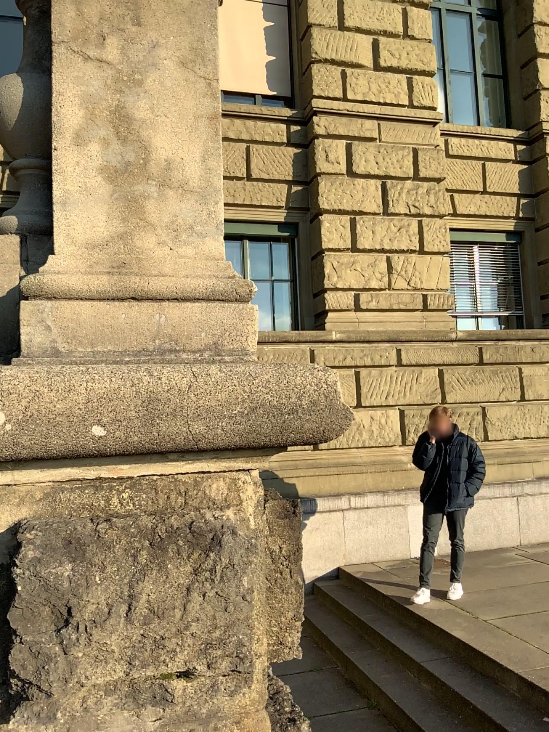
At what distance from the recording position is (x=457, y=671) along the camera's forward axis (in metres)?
4.24

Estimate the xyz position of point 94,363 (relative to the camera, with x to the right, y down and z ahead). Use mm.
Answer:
(-307, 9, 1045)

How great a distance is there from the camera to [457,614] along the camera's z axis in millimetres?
4918

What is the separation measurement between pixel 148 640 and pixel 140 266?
649mm

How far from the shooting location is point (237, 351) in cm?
114

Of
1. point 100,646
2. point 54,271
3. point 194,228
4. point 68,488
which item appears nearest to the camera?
point 100,646

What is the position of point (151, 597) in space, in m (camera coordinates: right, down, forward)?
(-0.19, 0.38, 0.97)

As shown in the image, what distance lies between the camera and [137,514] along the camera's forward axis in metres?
1.03

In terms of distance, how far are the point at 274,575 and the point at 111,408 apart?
463 millimetres

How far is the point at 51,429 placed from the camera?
93cm

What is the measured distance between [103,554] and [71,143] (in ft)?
2.50

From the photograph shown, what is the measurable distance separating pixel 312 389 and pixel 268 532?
320 millimetres

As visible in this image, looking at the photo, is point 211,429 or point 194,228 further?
point 194,228

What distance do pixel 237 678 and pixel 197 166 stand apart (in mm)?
943

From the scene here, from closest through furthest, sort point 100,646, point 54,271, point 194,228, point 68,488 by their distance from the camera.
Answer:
point 100,646, point 68,488, point 54,271, point 194,228

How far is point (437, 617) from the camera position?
194 inches

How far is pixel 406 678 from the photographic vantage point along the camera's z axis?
4543 millimetres

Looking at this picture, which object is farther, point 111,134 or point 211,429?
point 111,134

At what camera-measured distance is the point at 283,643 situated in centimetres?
117

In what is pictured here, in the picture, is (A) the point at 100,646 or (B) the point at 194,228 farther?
(B) the point at 194,228

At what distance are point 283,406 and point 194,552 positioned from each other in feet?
0.92

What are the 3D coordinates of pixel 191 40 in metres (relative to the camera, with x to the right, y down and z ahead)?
(-0.16, -0.64, 1.23)

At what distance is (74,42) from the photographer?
1.17m
